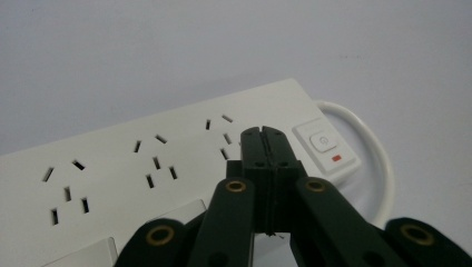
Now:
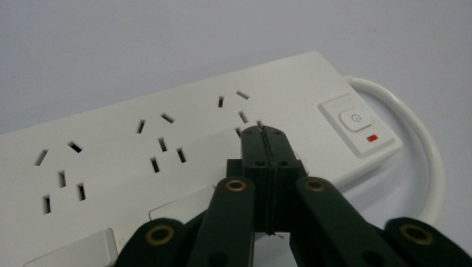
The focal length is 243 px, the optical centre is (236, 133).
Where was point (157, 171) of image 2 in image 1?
[152, 187]
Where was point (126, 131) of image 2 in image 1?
[124, 151]
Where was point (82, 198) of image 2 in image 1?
[86, 211]
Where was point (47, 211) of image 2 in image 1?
[55, 223]
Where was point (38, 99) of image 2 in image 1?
[37, 116]
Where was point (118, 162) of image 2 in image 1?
[118, 179]
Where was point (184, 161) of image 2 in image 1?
[175, 178]
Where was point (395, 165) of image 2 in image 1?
[358, 180]
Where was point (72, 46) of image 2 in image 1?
[69, 65]
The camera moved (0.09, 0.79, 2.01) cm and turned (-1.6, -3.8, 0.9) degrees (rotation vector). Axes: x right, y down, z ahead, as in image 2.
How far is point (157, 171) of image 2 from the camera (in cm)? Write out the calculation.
Same point in image 1: (152, 187)
Lens distortion: small
With the camera's turn undone = (152, 187) rotated by (1.6, 3.8, -0.9) degrees = (171, 180)
Disparity in x = 171 - 157 = 14 px
Pixels from centre = 171 - 236 = -65 px
Depth = (focal length × move right - pixels from centre × move ahead) / disparity = (243 × 0.09 - (-65) × 2.01) / 14 = (21.87 - (-130.65)) / 14 = 152.52 / 14 = 10.9 cm
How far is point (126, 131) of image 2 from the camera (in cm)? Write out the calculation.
Same point in image 1: (124, 151)
Lens distortion: small
With the camera's turn undone = (124, 151) rotated by (1.6, 3.8, -0.9) degrees = (143, 145)
Disparity in x = 143 - 126 = 17 px
Pixels from centre = 143 - 236 = -93 px
Depth = (focal length × move right - pixels from centre × move ahead) / disparity = (243 × 0.09 - (-93) × 2.01) / 17 = (21.87 - (-186.93)) / 17 = 208.8 / 17 = 12.3 cm
